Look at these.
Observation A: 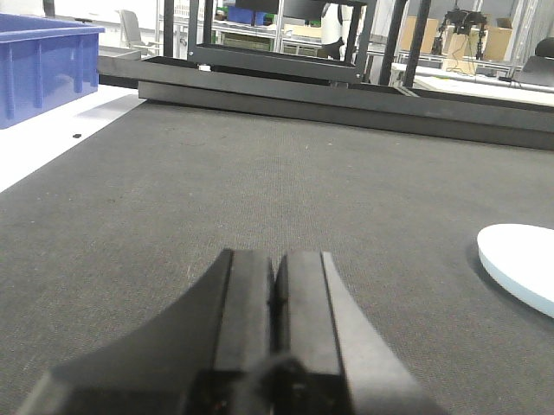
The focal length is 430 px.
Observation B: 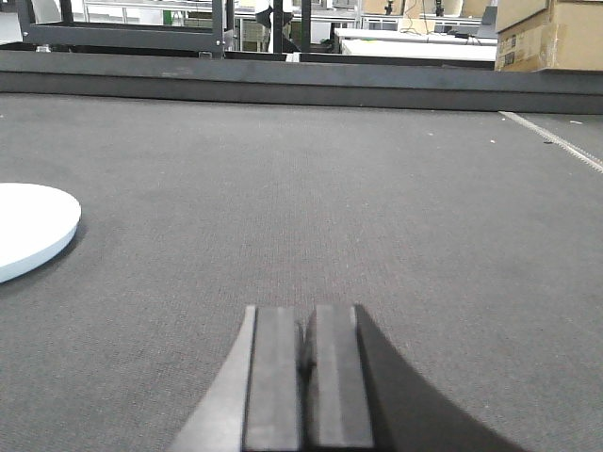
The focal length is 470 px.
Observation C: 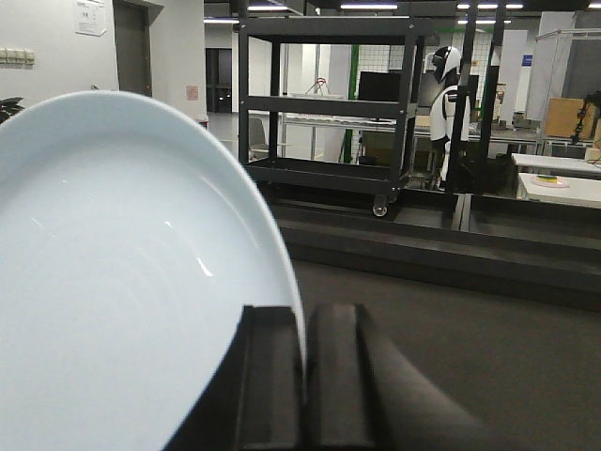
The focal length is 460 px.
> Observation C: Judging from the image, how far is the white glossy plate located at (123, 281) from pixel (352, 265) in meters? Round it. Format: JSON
{"estimate_m": 0.88}
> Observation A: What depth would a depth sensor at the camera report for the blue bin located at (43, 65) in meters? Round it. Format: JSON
{"estimate_m": 0.88}
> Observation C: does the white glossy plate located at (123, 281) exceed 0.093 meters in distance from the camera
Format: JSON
{"estimate": true}
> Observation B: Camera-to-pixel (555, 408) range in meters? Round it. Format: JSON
{"estimate_m": 0.27}
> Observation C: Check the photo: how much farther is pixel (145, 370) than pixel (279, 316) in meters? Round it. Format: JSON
{"estimate_m": 0.06}
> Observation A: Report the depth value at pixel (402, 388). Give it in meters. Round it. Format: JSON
{"estimate_m": 0.07}
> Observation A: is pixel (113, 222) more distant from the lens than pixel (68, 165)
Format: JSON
{"estimate": false}
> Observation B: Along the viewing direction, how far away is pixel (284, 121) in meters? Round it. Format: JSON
{"estimate_m": 0.83}
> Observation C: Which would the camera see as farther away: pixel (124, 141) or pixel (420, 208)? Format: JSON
{"estimate": "pixel (420, 208)"}
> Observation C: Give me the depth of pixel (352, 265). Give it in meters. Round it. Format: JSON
{"estimate_m": 1.02}
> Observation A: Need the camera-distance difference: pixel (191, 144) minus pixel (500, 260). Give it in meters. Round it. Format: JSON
{"estimate_m": 0.29}
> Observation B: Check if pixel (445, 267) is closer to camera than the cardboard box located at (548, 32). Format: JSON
{"estimate": true}
